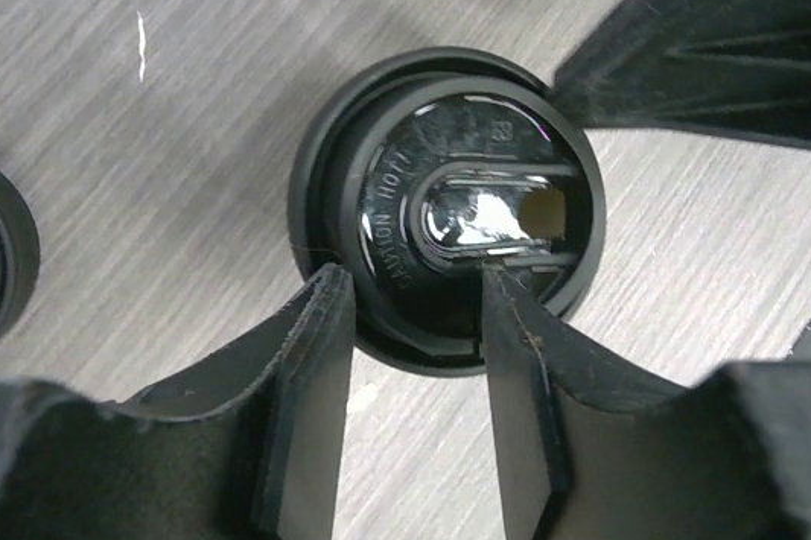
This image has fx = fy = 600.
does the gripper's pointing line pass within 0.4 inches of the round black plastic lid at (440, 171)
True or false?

False

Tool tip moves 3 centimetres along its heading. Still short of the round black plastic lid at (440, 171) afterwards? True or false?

False

